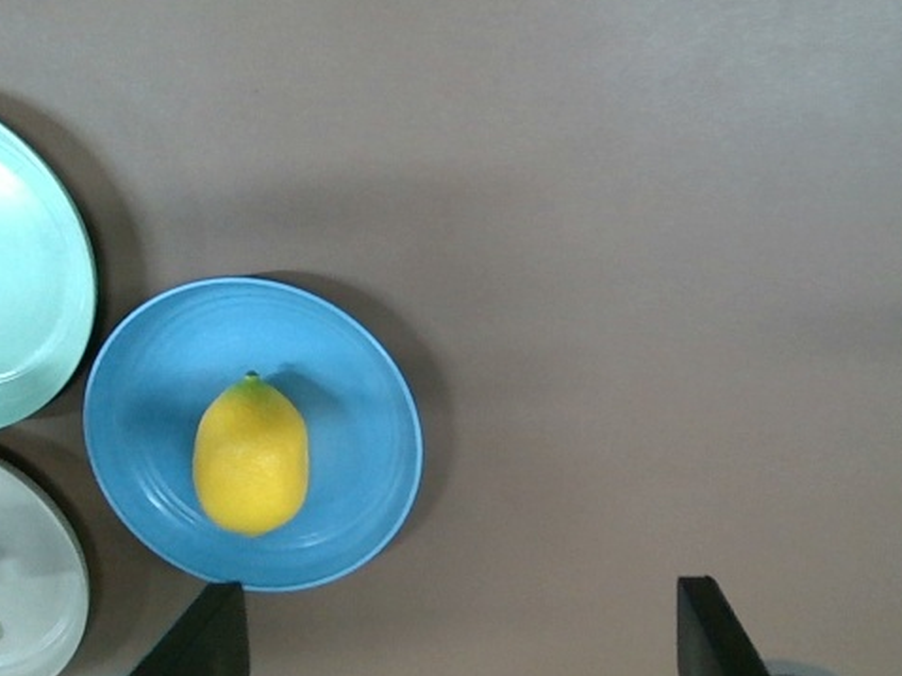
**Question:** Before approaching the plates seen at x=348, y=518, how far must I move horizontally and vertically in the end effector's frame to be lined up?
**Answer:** 8.5 centimeters left, then 8.9 centimeters down

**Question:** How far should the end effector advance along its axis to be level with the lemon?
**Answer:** ~21.2 centimeters

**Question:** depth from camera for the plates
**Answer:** ~43.8 centimeters

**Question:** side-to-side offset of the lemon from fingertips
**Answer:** 12.1 centimeters left

